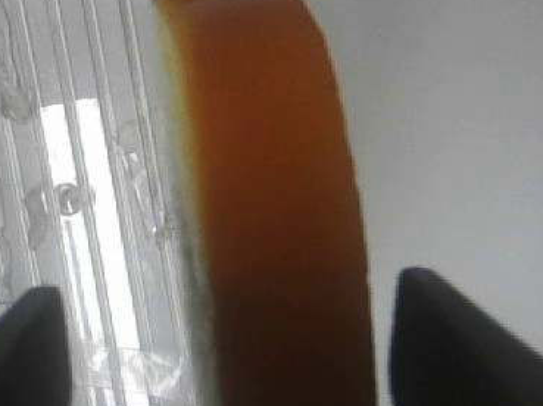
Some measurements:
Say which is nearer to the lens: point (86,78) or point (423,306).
point (423,306)
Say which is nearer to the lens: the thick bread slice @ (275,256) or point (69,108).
thick bread slice @ (275,256)
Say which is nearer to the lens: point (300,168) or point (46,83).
point (300,168)
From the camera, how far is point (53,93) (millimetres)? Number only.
224
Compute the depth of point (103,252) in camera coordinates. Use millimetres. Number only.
235
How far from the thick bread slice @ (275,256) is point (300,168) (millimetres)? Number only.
11
